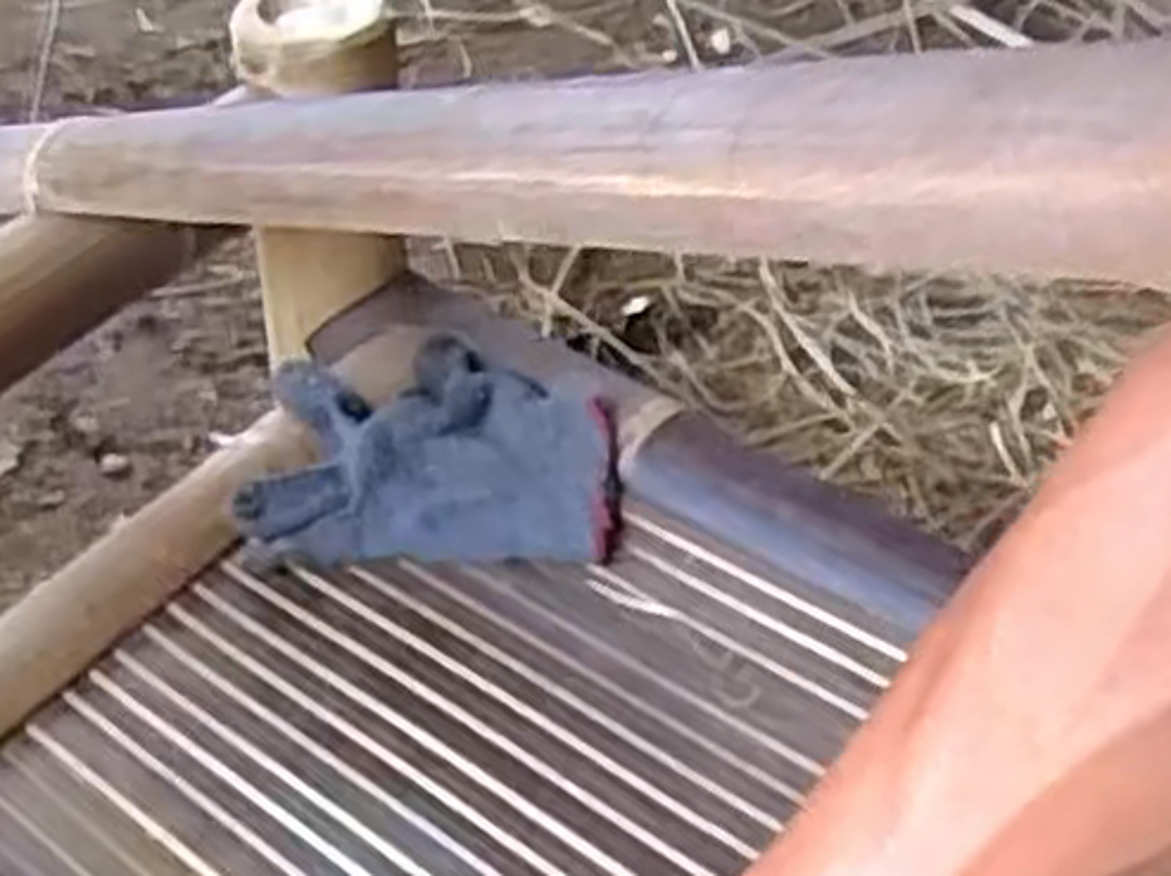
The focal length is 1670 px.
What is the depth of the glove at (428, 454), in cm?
77.9
